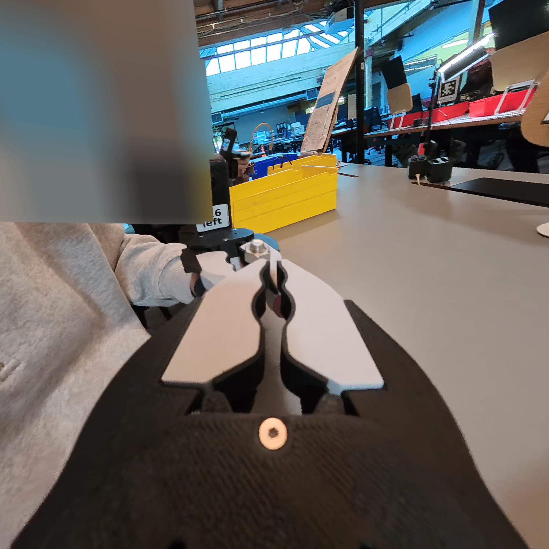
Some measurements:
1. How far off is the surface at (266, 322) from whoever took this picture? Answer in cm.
30.5 cm
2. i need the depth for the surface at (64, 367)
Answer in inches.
8.6 in
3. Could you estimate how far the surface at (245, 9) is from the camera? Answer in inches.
168.5 in
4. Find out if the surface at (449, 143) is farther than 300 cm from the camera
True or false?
False
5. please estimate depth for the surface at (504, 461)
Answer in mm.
146 mm
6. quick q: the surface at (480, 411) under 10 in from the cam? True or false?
True
